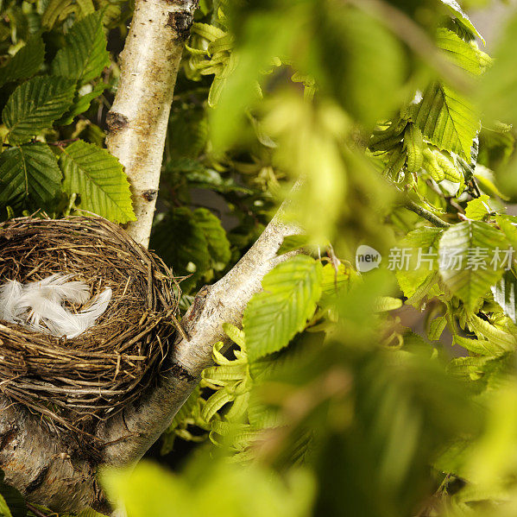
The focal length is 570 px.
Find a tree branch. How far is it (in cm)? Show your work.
Position in the image: (193, 349)
Endpoints: (110, 463), (281, 210)
Apparent size = sqrt((281 - 110)^2 + (463 - 210)^2) = 305 px
True size: about 15.2 cm
Depth = focal length * true size / apparent size = 570 * 15.2 / 305 = 28.4 cm
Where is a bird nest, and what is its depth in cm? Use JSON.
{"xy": [47, 356], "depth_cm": 27.4}
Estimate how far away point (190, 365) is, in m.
0.281
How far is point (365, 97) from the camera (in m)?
0.118
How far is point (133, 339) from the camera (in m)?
0.285
